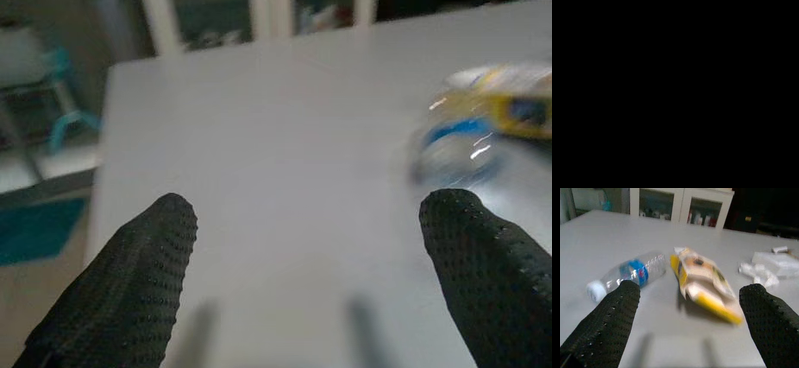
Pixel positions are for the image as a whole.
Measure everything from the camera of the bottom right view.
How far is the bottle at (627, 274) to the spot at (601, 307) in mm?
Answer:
approx. 186 millimeters
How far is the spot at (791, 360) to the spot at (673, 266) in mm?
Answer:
approx. 294 millimeters
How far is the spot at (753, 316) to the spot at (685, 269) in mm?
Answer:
approx. 161 millimeters
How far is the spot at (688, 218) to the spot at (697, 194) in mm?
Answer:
approx. 165 millimeters
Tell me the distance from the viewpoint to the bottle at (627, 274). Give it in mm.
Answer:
approx. 247 millimeters
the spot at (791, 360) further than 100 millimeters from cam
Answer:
no
